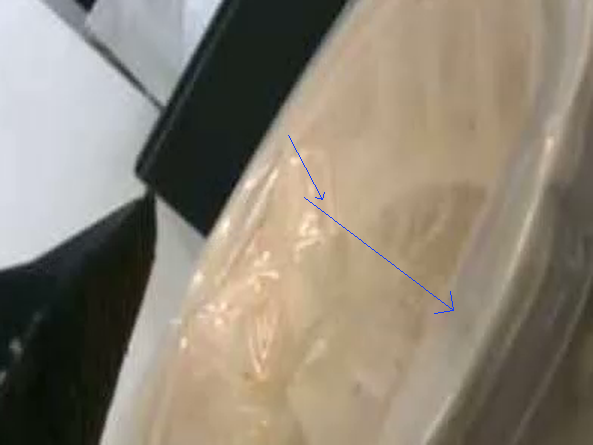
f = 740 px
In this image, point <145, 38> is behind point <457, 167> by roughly 365 mm.
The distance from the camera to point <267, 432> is 202 mm.
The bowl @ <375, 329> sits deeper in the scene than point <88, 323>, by 78 mm.
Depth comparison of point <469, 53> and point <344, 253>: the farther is point <344, 253>.
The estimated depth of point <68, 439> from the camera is 106 mm.
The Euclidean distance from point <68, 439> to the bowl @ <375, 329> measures 99 mm.
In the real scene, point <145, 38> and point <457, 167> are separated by 403 mm, point to point.
